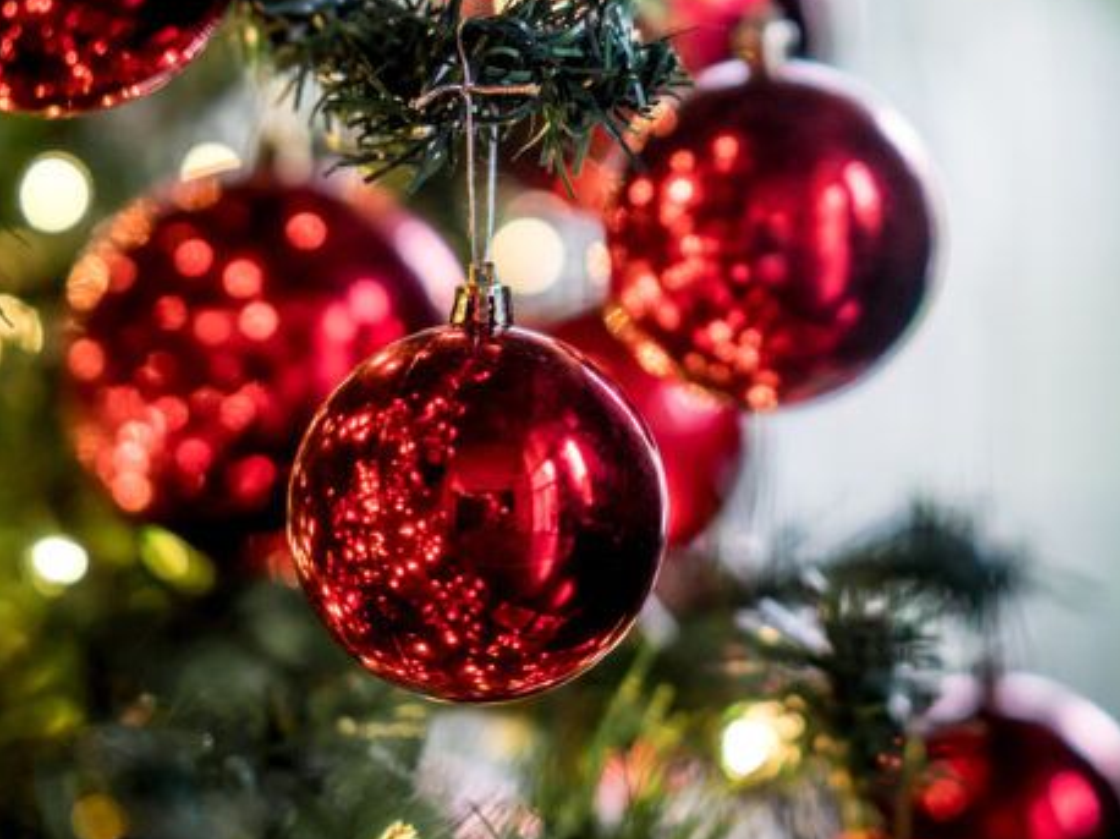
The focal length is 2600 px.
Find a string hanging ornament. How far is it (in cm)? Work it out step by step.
Position in the image: (475, 487)
Opposite edges: (465, 23), (475, 698)
Span in the image = sqrt((475 - 465)^2 + (698 - 23)^2) = 675 px
True span ≈ 11.1 cm
Distance from the camera = focal length * true span / span in the image = 2600 * 11.1 / 675 = 42.8 cm
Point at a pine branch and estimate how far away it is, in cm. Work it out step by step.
Position in the image: (436, 50)
Opposite edges: (265, 40), (681, 74)
Span in the image = sqrt((681 - 265)^2 + (74 - 40)^2) = 417 px
True span ≈ 7.2 cm
Distance from the camera = focal length * true span / span in the image = 2600 * 7.2 / 417 = 44.9 cm
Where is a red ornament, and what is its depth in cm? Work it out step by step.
Position in the image: (233, 338)
Opposite edges: (91, 470), (385, 201)
Span in the image = sqrt((385 - 91)^2 + (470 - 201)^2) = 398 px
True span ≈ 8.9 cm
Distance from the camera = focal length * true span / span in the image = 2600 * 8.9 / 398 = 58.1 cm
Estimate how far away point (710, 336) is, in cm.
56.3
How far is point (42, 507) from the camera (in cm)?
70.6
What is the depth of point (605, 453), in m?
0.429
